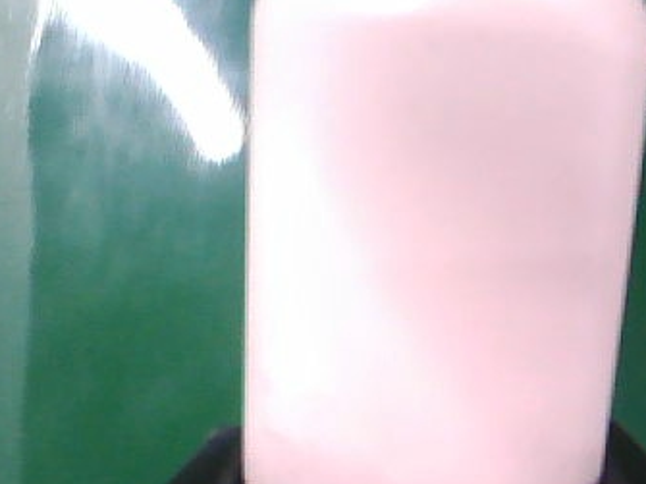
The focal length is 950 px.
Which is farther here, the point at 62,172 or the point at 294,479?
the point at 62,172

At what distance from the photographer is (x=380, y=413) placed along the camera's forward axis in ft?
0.317

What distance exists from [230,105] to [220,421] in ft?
0.269

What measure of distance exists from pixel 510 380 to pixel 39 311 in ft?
0.601

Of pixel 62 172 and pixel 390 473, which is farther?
pixel 62 172

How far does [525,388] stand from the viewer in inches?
3.79

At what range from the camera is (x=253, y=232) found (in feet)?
0.350

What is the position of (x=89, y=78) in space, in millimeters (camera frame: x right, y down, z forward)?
(-57, -40, 243)

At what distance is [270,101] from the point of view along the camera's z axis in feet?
0.325

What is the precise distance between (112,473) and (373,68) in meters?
0.195

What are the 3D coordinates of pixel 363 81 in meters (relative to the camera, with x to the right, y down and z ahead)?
(0.004, -0.015, 0.090)

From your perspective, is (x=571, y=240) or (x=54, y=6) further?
(x=54, y=6)

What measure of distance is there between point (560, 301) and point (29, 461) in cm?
20.1

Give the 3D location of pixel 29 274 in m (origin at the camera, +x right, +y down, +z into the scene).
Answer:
(-0.075, 0.008, 0.253)

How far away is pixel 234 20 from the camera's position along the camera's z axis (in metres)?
0.235

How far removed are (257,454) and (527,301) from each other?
35 millimetres

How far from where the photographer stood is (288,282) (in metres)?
0.100

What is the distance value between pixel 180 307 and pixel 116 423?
0.036 meters

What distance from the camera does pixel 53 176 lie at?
0.248 metres

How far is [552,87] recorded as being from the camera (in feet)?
0.294

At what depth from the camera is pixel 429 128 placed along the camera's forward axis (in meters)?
0.090
